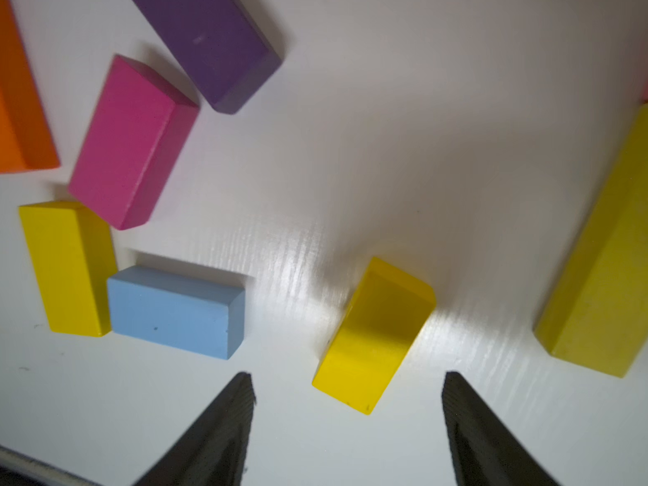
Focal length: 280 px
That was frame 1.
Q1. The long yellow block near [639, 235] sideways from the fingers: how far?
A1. Roughly 0.105 metres to the right for the long yellow block near [639, 235].

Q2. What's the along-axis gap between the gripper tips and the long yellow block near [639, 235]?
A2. 0.026 metres.

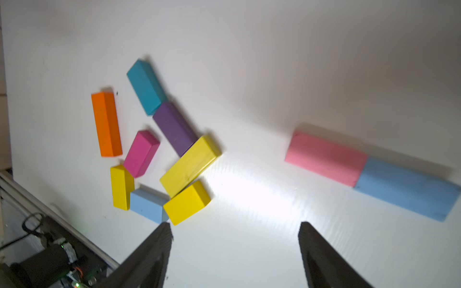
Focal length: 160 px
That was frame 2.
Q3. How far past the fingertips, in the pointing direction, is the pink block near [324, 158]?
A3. Around 0.057 metres to go.

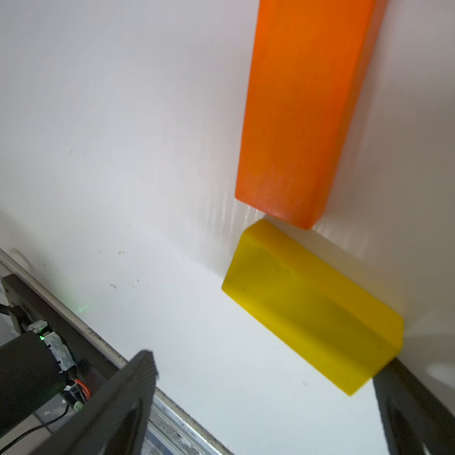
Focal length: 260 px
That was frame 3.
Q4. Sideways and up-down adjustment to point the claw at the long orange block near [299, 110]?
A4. Approximately 0.010 metres to the right and 0.083 metres up.

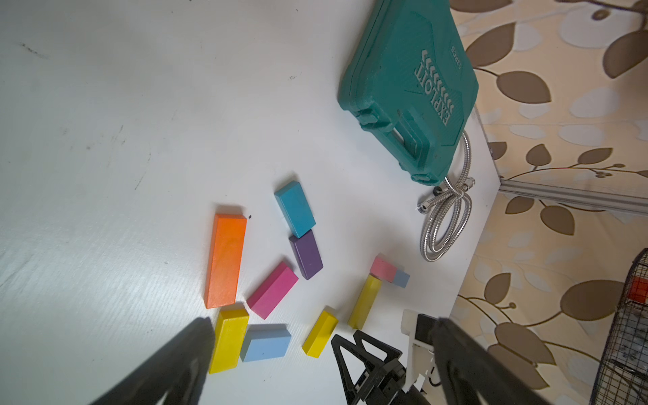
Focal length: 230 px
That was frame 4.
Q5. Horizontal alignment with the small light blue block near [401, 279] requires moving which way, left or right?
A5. My answer: right.

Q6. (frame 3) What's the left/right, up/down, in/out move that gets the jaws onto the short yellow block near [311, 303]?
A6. Estimate: 0.017 metres to the right, 0.030 metres up and 0.001 metres forward.

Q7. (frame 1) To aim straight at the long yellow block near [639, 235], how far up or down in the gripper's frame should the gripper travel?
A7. Nudge it 0.044 metres up.

